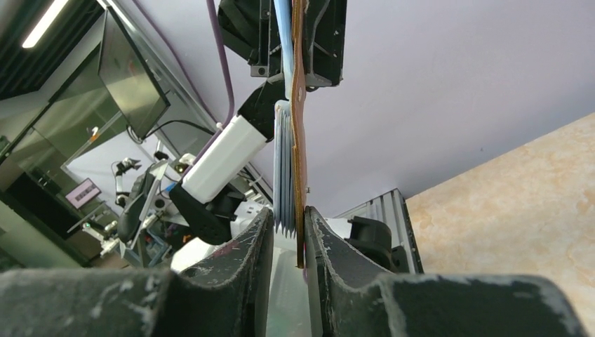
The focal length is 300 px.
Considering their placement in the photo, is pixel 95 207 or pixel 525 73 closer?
pixel 525 73

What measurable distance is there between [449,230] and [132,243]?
58.7 cm

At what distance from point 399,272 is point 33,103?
5191 millimetres

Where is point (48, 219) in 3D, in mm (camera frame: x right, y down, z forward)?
(-3499, 683, 4201)

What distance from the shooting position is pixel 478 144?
2.258 ft

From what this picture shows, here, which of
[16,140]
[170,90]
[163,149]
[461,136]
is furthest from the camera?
[16,140]

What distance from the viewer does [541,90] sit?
613mm

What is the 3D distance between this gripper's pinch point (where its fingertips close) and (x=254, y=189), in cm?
68.6

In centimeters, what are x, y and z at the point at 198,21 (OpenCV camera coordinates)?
(-21.9, -32.8, 66.3)

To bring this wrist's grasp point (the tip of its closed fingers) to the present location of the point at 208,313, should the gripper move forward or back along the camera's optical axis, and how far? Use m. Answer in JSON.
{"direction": "back", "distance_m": 0.101}

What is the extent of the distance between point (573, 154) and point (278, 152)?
0.622 meters

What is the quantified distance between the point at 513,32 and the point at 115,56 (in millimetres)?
807

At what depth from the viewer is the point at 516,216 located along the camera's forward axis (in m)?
0.497

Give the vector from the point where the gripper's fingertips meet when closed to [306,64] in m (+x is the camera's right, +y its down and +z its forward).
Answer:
(0.009, -0.085, 0.035)

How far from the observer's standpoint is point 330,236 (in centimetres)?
10.3

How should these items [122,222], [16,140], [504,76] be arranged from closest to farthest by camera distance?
[122,222]
[504,76]
[16,140]

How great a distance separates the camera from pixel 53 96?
3973 millimetres

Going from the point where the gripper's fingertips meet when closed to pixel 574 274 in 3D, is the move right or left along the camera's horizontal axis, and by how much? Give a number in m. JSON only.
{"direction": "right", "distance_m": 0.355}

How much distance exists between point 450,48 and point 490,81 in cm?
11.0

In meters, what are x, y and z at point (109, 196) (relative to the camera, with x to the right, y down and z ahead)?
(-2.095, 0.284, 3.344)

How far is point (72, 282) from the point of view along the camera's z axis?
0.108ft

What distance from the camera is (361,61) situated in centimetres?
64.9

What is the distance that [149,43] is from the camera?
0.692 meters

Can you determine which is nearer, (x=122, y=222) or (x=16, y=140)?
(x=122, y=222)

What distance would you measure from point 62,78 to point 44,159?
1142mm

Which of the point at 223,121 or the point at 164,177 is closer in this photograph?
the point at 164,177

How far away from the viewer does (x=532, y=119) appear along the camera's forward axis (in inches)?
25.21
